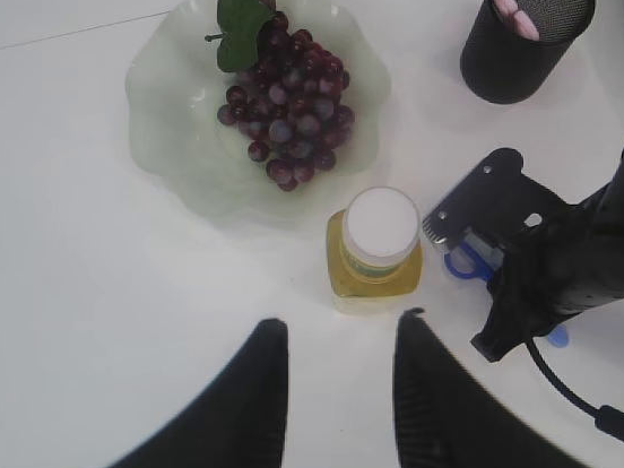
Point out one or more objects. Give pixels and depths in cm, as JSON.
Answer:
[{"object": "black pen holder", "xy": [505, 67], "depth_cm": 45.3}, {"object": "plate", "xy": [163, 129], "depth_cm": 47.9}, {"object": "grape", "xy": [292, 118], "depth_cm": 43.5}, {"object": "bottle", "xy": [379, 243], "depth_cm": 27.8}]

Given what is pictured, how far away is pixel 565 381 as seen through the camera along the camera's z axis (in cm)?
45.5

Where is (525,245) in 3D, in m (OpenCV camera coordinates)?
(0.136, 0.008, 0.351)

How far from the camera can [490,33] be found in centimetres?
43.2

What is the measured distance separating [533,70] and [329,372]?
30.1cm

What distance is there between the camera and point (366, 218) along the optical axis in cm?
28.0

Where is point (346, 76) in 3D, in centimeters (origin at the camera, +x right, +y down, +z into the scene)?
(2.9, -13.1, 45.8)

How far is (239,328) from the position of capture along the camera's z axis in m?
0.480

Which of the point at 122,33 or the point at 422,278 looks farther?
the point at 122,33

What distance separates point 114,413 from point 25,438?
0.243 ft

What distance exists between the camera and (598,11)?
0.524 meters

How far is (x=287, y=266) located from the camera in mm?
488

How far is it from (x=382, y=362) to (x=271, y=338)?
0.375 metres

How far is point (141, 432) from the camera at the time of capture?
467 millimetres

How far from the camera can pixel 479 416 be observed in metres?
0.080

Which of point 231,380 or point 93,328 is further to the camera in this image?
point 93,328

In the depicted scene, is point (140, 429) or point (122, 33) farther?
point (122, 33)

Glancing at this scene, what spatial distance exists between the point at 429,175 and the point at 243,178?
0.547ft
